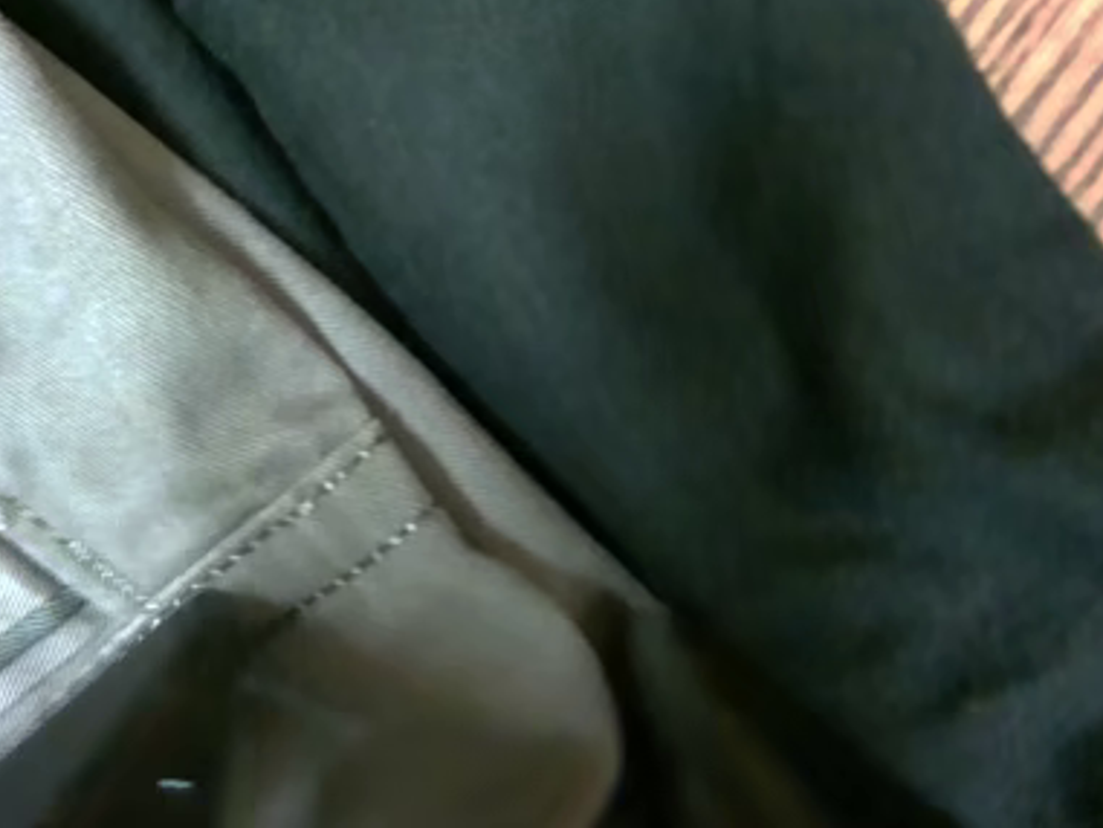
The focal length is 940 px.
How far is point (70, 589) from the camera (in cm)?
9.0
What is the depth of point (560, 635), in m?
0.090
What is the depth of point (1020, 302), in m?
0.092
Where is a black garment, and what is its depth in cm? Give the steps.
Position in the image: (560, 7)
Endpoints: (511, 436), (978, 74)
Span in the image = sqrt((978 - 511)**2 + (436 - 74)**2) = 591 px
Physical span ~ 6.0 cm
Depth = focal length * physical span / span in the image = 940 * 6.0 / 591 = 9.5 cm
